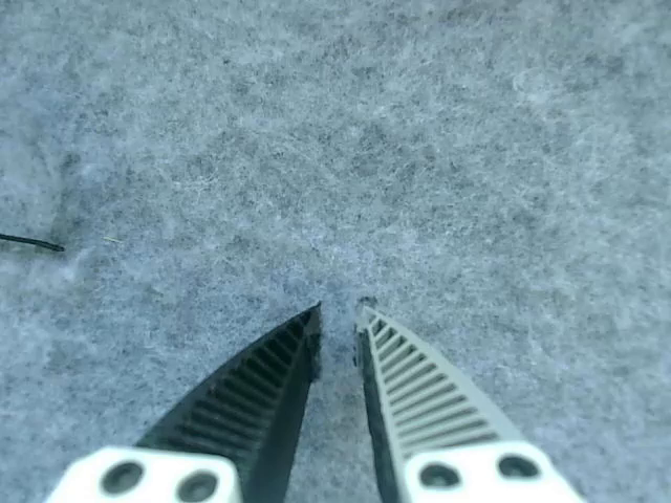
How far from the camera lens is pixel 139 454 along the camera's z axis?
0.07 m

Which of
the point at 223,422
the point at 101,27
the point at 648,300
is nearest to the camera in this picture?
the point at 223,422

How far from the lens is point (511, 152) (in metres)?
0.13

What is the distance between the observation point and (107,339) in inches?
5.57

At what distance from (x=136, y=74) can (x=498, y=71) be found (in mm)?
107

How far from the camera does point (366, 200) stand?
0.441 feet

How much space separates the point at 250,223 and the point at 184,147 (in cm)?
3.1

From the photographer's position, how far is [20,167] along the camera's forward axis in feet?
0.48

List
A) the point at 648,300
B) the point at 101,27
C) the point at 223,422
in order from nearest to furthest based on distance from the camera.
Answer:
1. the point at 223,422
2. the point at 648,300
3. the point at 101,27

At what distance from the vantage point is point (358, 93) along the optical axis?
136mm

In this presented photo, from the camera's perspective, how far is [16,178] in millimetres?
148

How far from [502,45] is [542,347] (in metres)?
0.08

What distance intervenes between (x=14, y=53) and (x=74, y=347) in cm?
9.5

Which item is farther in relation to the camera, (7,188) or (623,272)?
(7,188)

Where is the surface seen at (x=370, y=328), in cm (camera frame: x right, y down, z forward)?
(0.9, 2.0, 11.9)

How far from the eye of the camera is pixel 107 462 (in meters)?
0.07

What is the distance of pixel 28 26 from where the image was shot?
0.15 meters

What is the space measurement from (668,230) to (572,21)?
2.45 inches

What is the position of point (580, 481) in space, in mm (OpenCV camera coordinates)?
(64, 61, 125)

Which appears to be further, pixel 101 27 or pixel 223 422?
pixel 101 27

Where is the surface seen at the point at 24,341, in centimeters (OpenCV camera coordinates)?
(-9.5, 2.8, 14.5)

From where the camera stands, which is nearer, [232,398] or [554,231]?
[232,398]

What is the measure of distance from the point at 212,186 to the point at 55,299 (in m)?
0.06
